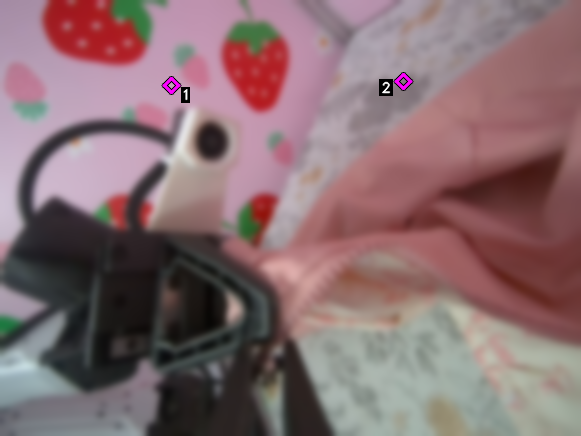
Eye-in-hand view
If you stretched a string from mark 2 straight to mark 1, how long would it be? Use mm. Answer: 458
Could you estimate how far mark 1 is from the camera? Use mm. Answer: 532
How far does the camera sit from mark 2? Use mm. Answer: 418
